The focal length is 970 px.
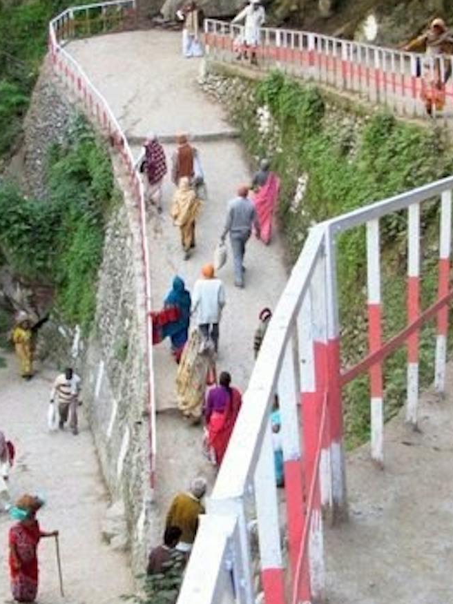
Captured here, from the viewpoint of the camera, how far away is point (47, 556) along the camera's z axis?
12.2 meters

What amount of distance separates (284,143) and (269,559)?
14.9 metres

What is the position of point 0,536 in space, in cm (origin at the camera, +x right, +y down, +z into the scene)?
(-296, 306, 1306)

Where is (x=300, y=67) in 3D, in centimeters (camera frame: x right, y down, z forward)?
(137, -438, 1785)

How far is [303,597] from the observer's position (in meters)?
3.10

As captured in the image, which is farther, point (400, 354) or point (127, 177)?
point (127, 177)

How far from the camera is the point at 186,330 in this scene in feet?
41.2

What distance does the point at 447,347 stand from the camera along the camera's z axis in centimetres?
655

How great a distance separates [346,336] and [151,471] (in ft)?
9.24

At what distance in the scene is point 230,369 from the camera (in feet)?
39.6

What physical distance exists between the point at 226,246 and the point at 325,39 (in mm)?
5139

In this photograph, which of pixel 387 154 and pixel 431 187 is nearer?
pixel 431 187

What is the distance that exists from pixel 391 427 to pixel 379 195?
8113 mm

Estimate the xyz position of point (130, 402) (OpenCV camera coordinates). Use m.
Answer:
(-1.28, 1.34, 13.12)

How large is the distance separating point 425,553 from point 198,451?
7026mm

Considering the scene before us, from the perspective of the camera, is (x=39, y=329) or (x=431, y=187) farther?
(x=39, y=329)

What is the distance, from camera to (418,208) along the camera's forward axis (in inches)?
187

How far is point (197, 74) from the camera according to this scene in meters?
22.8

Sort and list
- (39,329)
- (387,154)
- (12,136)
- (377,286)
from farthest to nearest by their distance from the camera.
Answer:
(12,136) > (39,329) > (387,154) > (377,286)

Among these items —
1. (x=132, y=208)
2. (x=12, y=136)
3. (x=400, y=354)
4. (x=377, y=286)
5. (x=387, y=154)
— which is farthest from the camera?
(x=12, y=136)

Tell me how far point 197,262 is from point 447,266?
9.44 m

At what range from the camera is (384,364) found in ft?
32.4

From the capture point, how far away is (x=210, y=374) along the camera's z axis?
1151cm
